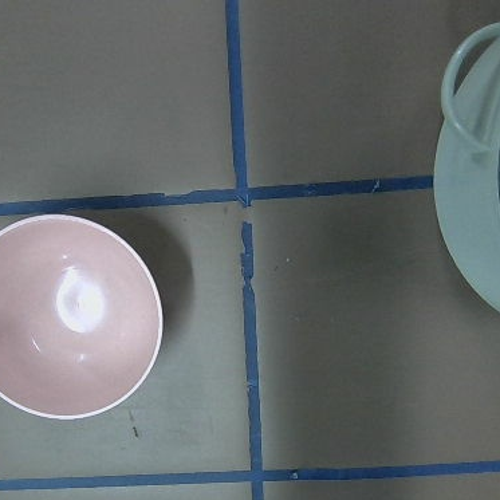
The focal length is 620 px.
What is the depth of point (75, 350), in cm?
51.5
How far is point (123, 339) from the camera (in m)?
0.508
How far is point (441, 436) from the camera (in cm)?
51.9
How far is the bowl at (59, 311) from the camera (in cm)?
46.1
